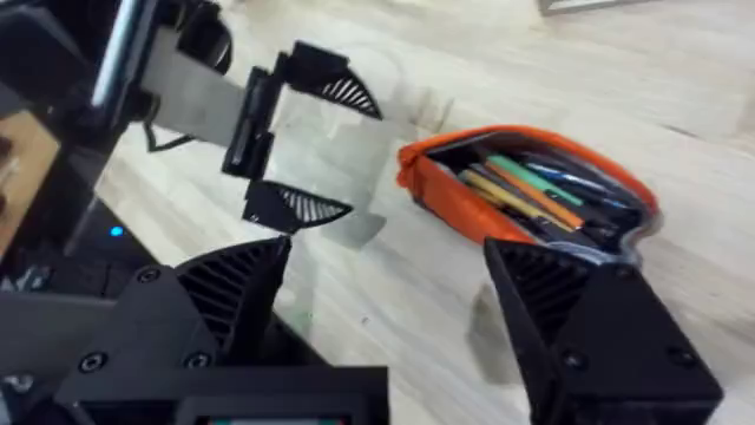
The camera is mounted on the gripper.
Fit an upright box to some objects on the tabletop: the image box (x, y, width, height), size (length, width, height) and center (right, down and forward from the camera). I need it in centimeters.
1. orange pencil case: [398, 125, 261, 137]; [21.6, 8.9, 9.5]; [12.2, -1.6, 38.3] cm

